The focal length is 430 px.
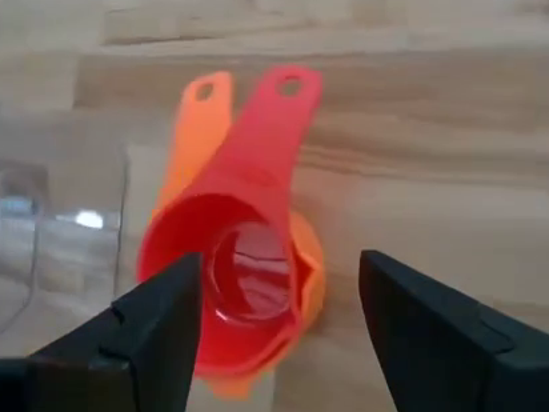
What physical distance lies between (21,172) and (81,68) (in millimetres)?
94

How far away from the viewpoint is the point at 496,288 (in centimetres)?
19.8

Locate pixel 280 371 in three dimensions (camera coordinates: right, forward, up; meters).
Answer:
(0.003, 0.235, -0.088)

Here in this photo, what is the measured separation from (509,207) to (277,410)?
154mm

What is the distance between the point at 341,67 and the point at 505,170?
92 mm

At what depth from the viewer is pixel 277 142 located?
7.11 inches

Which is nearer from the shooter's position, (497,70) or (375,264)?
(375,264)

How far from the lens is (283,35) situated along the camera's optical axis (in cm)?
23.8

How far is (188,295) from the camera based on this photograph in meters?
0.08

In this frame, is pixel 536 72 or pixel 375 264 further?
pixel 536 72

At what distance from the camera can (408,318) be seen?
3.30 inches

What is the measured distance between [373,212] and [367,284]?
0.389 ft

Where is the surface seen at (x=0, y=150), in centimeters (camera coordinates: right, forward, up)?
(-21.8, 32.7, 4.4)

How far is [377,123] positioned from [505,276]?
90 millimetres

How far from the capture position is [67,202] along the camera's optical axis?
0.30m

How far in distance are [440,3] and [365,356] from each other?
17.4 centimetres

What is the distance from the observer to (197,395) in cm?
25.4

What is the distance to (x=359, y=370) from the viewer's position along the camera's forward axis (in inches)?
8.64

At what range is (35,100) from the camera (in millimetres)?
313

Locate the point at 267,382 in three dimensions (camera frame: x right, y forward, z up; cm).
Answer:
(-0.5, 23.8, -9.5)

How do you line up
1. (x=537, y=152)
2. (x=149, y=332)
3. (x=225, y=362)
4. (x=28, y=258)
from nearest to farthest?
(x=149, y=332)
(x=225, y=362)
(x=537, y=152)
(x=28, y=258)

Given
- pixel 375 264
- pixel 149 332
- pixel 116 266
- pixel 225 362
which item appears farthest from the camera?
pixel 116 266

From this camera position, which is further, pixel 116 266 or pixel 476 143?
pixel 116 266
